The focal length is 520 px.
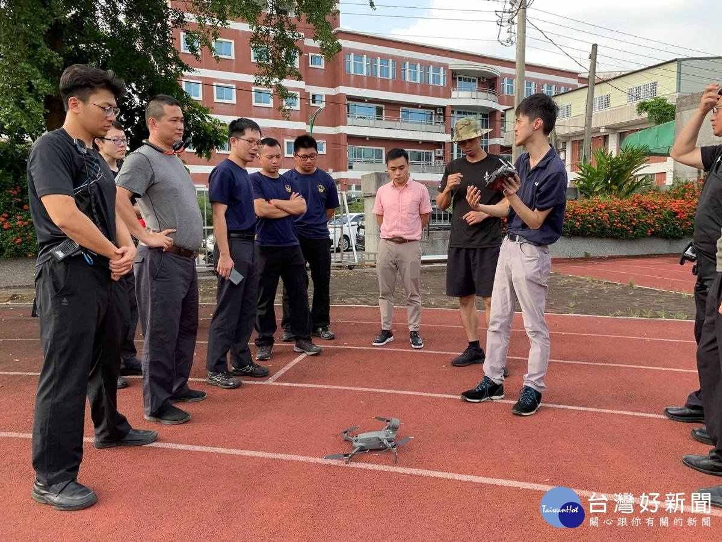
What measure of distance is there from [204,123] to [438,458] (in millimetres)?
10262

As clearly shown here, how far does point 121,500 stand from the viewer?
2.63 m

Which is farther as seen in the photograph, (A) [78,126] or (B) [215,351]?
(B) [215,351]

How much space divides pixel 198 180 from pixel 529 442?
106 ft

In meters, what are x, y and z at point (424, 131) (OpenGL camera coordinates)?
(5.04, 11.05, -41.03)

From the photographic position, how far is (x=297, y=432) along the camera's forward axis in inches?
135

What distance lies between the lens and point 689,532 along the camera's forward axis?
2.37 meters

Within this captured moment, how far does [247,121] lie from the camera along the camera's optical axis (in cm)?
440

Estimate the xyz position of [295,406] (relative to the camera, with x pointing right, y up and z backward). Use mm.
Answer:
(-500, -1026, -3928)

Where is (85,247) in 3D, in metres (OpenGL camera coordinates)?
(-1.36, 0.11, -2.56)

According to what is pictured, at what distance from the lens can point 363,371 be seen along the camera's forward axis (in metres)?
4.82

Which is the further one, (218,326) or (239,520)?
(218,326)

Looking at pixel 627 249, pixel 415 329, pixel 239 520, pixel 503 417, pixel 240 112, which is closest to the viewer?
pixel 239 520

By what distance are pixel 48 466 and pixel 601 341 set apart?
18.2 ft

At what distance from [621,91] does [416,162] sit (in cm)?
1574

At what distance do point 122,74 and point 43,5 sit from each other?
2.17 metres

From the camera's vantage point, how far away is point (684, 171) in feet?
68.7

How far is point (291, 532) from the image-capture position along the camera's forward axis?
2344 mm

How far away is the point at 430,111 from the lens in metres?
42.1

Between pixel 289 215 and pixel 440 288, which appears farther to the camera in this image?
pixel 440 288

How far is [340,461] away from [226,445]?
751 millimetres

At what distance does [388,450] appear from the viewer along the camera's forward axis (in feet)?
10.3

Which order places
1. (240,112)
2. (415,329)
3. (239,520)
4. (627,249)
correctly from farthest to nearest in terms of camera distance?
(240,112) → (627,249) → (415,329) → (239,520)
